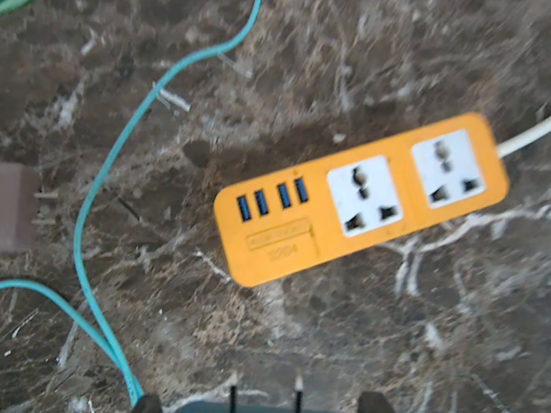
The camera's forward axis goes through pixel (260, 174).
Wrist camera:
Q1. Where is the orange power strip located with respect to the camera? Answer as x, y, z in centimetres, with axes x right, y down, z forward.
A1. (6.2, 0.7, 22.5)

